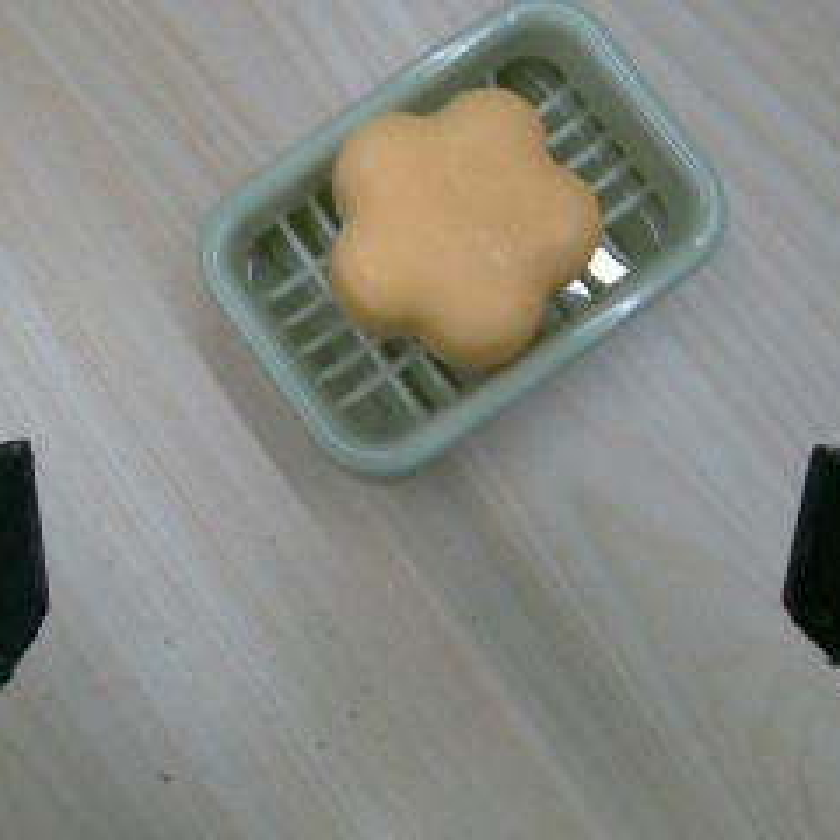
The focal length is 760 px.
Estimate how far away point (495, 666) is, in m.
0.213
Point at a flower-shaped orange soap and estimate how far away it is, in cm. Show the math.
Pixel: (463, 222)
Endpoints: (367, 330), (541, 115)
Apparent span = sqrt((541 - 367)**2 + (330 - 115)**2) = 277 px
True span ~ 6.4 cm
Depth = focal length * true span / apparent span = 760 * 6.4 / 277 = 17.6 cm
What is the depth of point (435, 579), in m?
0.215
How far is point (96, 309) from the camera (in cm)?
22.5
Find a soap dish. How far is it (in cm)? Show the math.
Pixel: (253, 222)
Endpoints: (270, 373), (656, 94)
Apparent span = sqrt((656 - 270)**2 + (373 - 94)**2) = 476 px
True span ~ 12.1 cm
Depth = focal length * true span / apparent span = 760 * 12.1 / 476 = 19.3 cm
